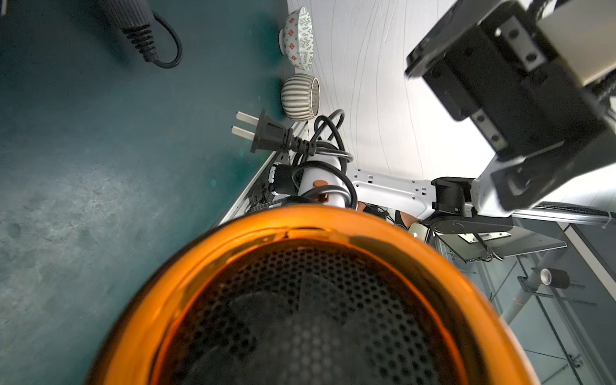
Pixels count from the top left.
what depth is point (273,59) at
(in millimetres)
481 mm
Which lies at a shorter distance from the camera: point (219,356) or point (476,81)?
point (219,356)
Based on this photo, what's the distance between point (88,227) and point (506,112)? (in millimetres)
346 mm
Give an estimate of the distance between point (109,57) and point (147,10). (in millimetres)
50 mm
